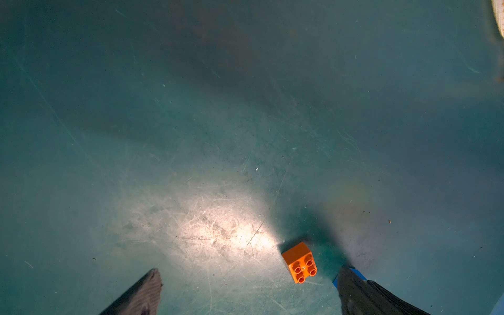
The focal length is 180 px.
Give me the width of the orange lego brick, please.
0.031 m
